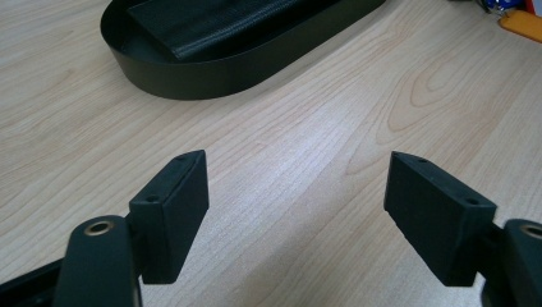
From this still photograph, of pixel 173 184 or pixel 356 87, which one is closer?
pixel 173 184

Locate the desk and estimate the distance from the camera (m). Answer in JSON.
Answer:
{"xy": [320, 147], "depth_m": 0.171}

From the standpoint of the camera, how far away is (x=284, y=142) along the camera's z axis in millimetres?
174

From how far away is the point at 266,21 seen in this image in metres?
0.229

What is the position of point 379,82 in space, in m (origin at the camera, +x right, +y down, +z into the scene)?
(0.079, -0.053, 0.204)

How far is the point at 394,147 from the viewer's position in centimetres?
16.9

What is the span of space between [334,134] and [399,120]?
45mm

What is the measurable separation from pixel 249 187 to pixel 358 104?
0.317ft

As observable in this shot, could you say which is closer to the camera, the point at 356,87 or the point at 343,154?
the point at 343,154

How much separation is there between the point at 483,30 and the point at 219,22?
22.6cm

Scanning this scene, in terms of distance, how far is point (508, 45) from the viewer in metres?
0.224

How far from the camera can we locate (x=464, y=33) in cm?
23.6

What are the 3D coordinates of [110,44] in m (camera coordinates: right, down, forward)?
(-0.113, -0.077, 0.194)

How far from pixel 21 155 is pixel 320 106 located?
19.6 cm

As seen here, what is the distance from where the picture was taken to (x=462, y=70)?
208 millimetres

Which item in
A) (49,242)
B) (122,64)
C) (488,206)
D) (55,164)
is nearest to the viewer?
(488,206)

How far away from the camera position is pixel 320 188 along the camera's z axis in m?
0.154

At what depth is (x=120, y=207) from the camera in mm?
150
